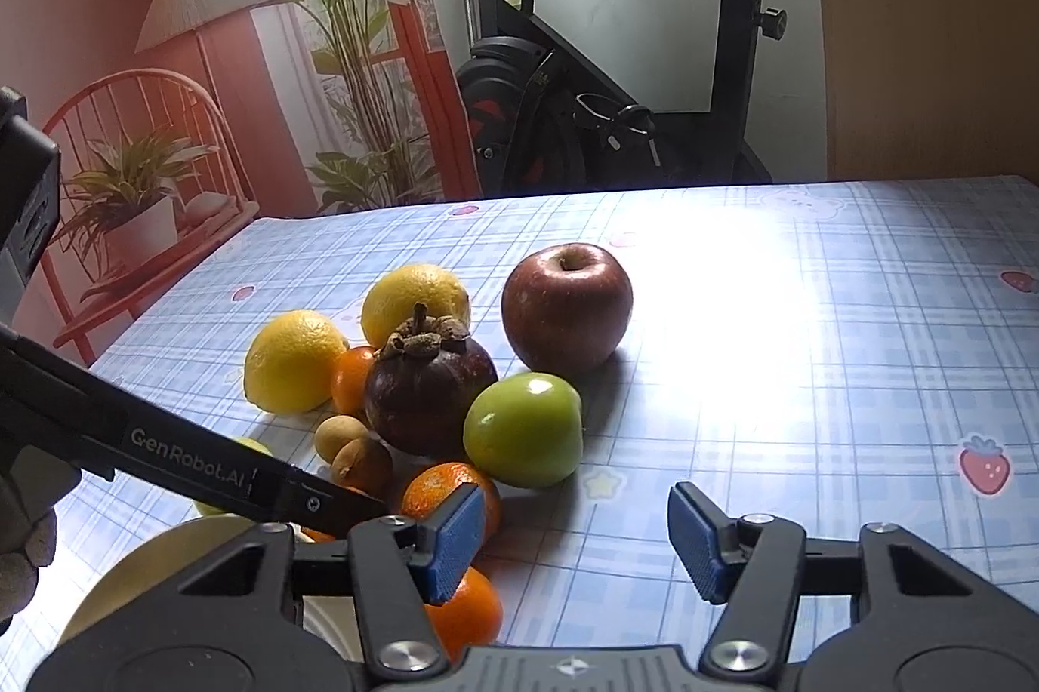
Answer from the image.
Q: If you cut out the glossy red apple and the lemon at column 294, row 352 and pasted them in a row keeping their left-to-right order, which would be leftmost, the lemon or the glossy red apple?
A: the lemon
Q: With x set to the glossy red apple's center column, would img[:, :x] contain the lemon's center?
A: yes
